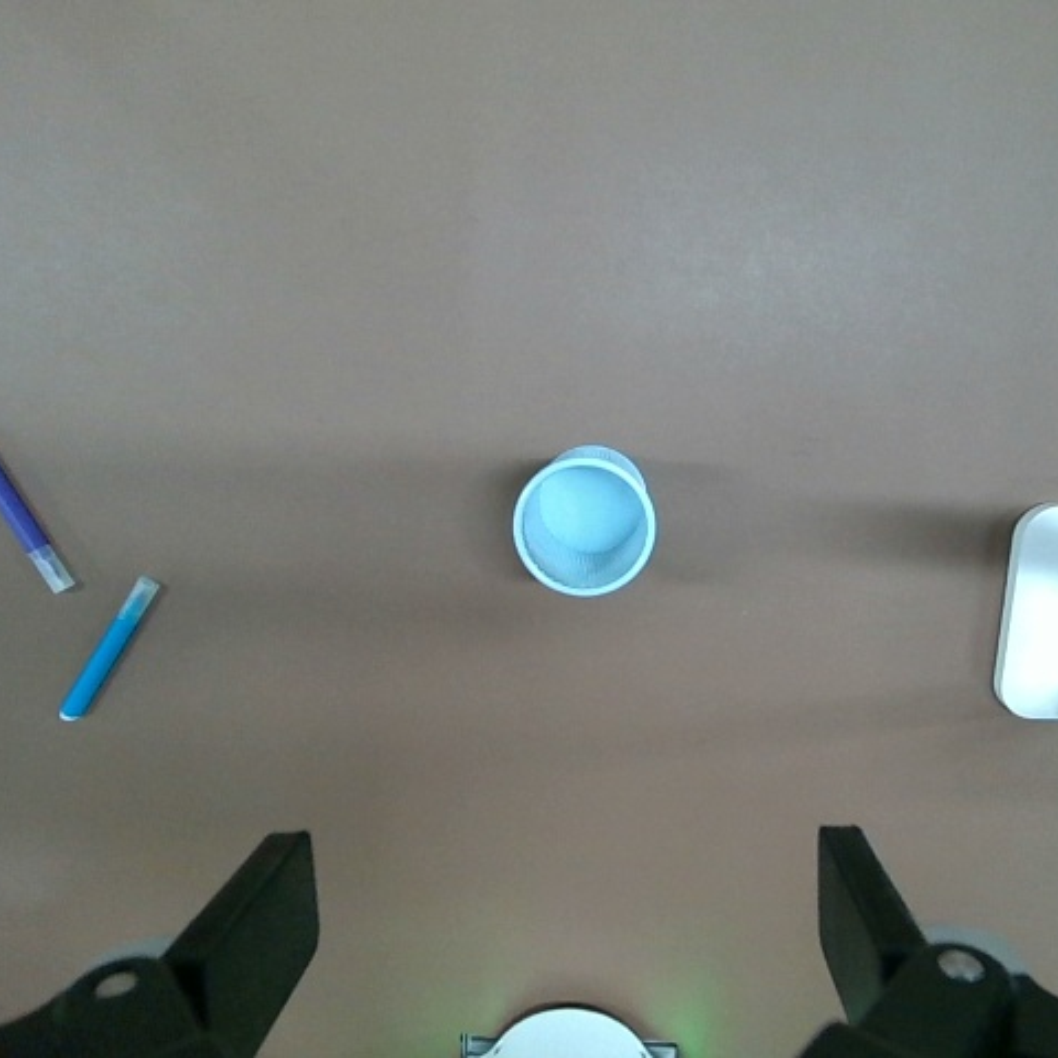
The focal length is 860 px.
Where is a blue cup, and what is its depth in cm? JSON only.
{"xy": [585, 523], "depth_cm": 62.8}
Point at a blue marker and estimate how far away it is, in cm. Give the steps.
Pixel: (109, 653)
Edges: (68, 719), (151, 581)
Size in pixels = √((151 - 68)² + (719 - 581)²) = 161 px
True size ≈ 12.9 cm
Distance = focal length · true size / size in pixels = 860 · 12.9 / 161 = 68.9 cm
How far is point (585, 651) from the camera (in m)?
0.660
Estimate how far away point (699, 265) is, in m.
0.598
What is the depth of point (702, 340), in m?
0.609
